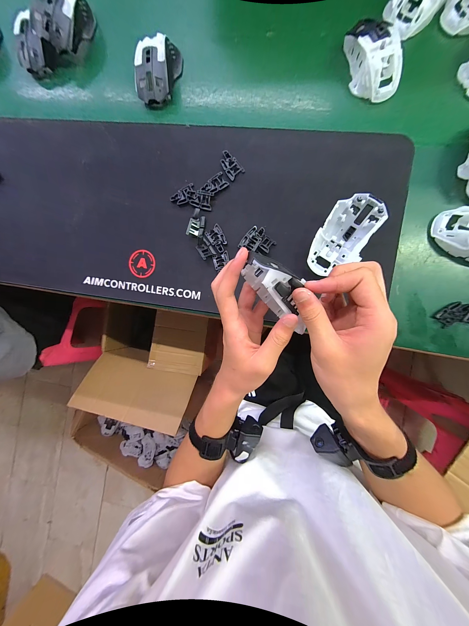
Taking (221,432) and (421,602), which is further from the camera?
(221,432)

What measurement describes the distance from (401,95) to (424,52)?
75mm

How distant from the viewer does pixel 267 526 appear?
19.4 centimetres

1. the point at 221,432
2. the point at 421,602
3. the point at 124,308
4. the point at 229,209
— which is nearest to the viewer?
the point at 421,602

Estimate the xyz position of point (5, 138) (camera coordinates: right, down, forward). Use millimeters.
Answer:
(-420, -319, 362)

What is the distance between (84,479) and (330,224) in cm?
171.2

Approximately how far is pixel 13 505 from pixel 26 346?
1431mm

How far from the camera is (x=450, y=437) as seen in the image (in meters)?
0.56

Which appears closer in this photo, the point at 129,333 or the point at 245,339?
the point at 245,339

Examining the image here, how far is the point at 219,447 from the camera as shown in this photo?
0.28 m

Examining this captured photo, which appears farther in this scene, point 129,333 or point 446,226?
point 129,333

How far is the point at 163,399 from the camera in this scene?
2.087 feet

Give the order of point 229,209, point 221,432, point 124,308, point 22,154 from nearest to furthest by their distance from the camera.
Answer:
point 221,432
point 229,209
point 22,154
point 124,308

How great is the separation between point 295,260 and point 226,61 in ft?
1.21

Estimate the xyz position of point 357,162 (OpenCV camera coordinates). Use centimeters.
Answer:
(18.1, -22.1, 29.2)

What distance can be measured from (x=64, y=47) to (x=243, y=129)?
361 millimetres

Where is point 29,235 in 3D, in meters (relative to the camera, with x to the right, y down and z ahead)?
(-0.379, -0.142, 0.366)

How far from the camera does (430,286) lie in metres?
0.29

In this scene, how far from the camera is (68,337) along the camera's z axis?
2.383 ft

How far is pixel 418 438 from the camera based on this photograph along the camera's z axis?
0.95 meters

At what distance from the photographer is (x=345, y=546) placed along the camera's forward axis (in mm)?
187

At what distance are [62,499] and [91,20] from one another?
196.3cm

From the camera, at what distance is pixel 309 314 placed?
179 millimetres
